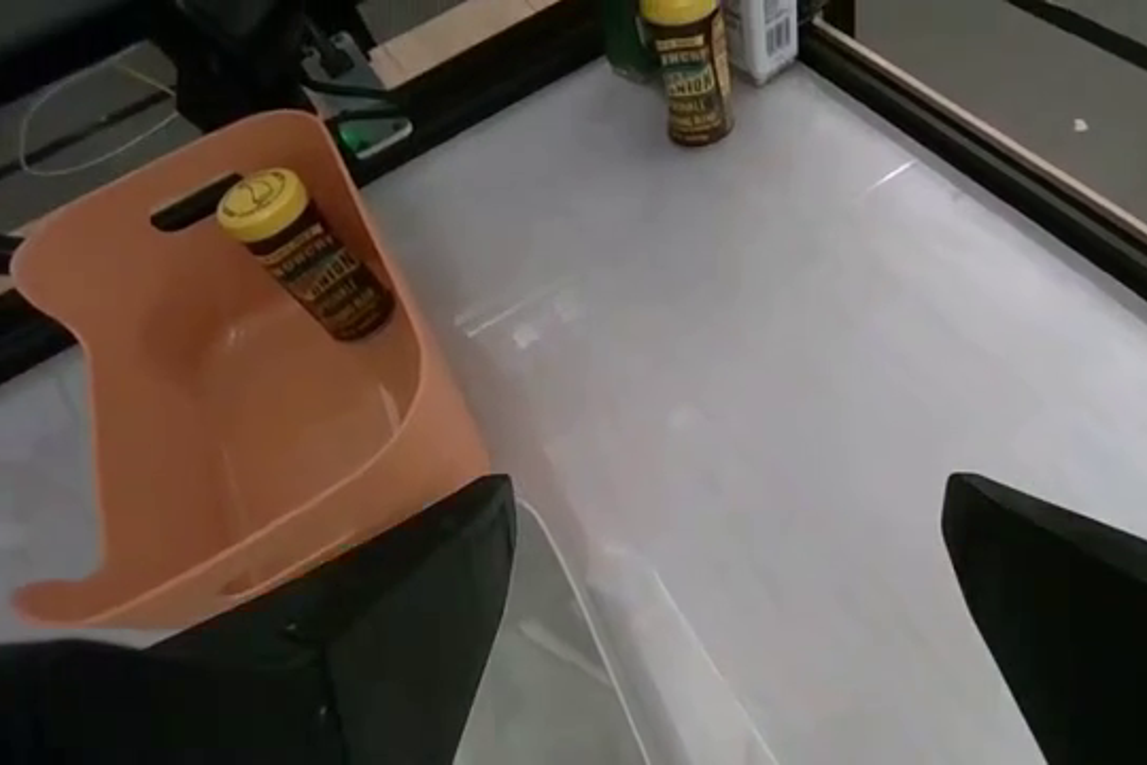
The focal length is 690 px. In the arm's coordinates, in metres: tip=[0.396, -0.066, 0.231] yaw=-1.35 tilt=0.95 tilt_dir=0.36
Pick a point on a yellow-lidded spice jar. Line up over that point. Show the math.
Yellow-lidded spice jar: at (270, 219)
Spot straight below the gripper: (793, 718)
Gap right in the image ≈ -0.255 m
Gap up in the image ≈ 0.238 m
Image right, in the arm's axes = (cos(yaw), sin(yaw)) = (cos(-1.35), sin(-1.35)) = (0.219, -0.976)
Image up, in the arm's axes = (-sin(yaw), cos(yaw)) = (0.976, 0.219)
Move = gap right * image right + gap up * image up = -0.255 * (0.219, -0.976) + 0.238 * (0.976, 0.219) = (0.176, 0.301) m
New position = tip + move = (0.396, -0.066) + (0.176, 0.301) = (0.572, 0.235) m
Distance to move = sqrt(0.176^2 + 0.301^2) = 0.349 m
Already lined up (within 0.02 m)? 0.349 >= 0.02, so no
